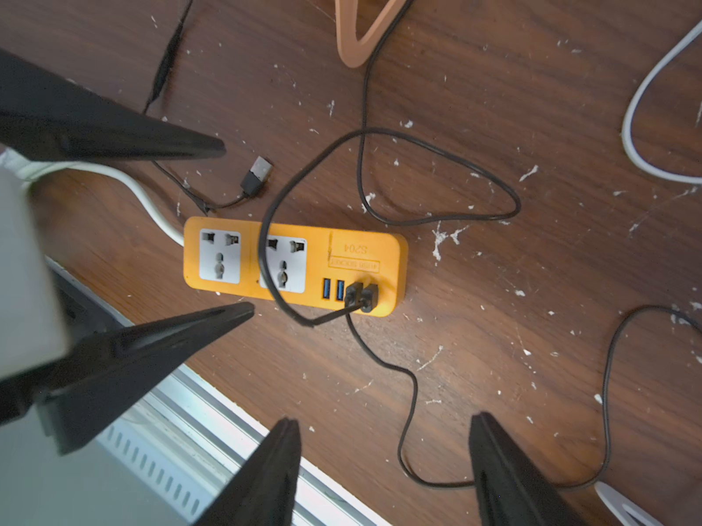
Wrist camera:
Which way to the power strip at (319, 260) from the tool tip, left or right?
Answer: Easy: left.
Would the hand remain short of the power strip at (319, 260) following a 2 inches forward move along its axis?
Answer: yep
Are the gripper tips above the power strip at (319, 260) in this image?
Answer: Nope.
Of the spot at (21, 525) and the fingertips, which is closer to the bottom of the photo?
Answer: The spot at (21, 525) is nearer the bottom of the photo than the fingertips.
